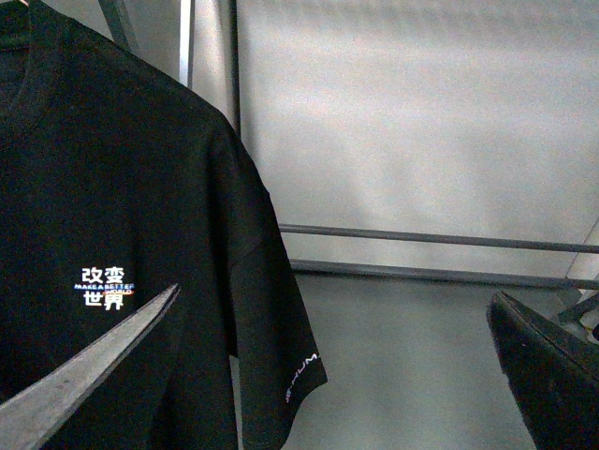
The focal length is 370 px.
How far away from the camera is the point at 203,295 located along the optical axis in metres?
0.351

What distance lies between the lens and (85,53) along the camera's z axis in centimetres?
26.1

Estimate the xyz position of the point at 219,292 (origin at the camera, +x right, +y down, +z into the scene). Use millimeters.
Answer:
(-76, 60, 359)

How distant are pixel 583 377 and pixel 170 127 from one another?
11.09 inches

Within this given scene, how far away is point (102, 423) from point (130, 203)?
10.65 inches

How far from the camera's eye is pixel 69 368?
2.60 inches

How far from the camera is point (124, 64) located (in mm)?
271

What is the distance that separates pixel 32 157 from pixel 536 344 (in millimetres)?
324

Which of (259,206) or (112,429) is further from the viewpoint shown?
(259,206)

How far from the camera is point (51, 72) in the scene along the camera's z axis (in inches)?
10.07

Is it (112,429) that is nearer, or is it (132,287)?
(112,429)

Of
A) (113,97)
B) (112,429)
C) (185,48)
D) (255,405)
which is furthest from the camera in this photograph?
(185,48)

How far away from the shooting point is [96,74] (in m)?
0.265

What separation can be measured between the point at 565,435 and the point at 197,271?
30.3cm

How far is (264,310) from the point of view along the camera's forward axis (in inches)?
14.02

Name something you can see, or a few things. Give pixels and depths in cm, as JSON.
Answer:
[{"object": "black short-sleeved T-shirt", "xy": [121, 217], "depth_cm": 31.4}]

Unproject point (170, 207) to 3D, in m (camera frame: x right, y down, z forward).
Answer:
(-0.107, -0.019, 0.311)

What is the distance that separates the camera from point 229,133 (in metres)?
0.293
